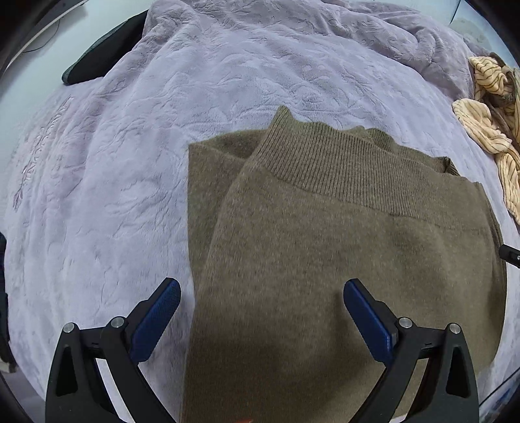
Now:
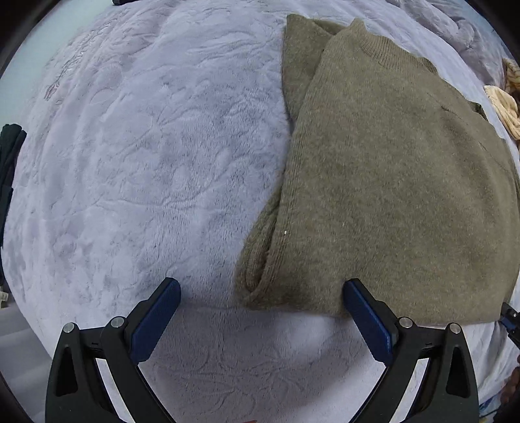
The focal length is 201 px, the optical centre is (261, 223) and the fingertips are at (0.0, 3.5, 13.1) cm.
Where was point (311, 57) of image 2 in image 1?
[214, 218]
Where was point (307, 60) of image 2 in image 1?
[210, 225]
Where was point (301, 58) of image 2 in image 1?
[203, 221]
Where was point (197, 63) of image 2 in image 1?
[115, 232]
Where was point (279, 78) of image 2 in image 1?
[187, 251]
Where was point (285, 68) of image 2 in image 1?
[190, 237]
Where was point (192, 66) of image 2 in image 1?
[112, 238]
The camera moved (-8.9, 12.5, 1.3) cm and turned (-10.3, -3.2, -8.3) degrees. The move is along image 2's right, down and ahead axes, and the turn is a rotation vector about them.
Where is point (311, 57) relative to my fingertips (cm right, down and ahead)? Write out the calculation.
Same point in image 1: (214, 218)
Lens distortion: too large to triangulate
Depth ≈ 13.6 cm
Right of the camera ≈ 4.7 cm
Down from the camera ≈ -15.5 cm
From the fingertips = (right, down, depth) - fingertips = (4.7, -15.5, 13.6) - (0.0, 3.5, 13.1) = (4.7, -19.0, 0.5) cm
Would the fingertips close on that exact spot? no
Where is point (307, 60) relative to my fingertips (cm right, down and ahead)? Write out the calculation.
Same point in image 1: (210, 225)
Lens distortion: too large to triangulate
Depth ≈ 13.6 cm
Right of the camera ≈ 4.3 cm
Down from the camera ≈ -14.9 cm
From the fingertips = (right, down, depth) - fingertips = (4.3, -14.9, 13.6) - (0.0, 3.5, 13.1) = (4.3, -18.4, 0.5) cm
Would the fingertips close on that exact spot? no
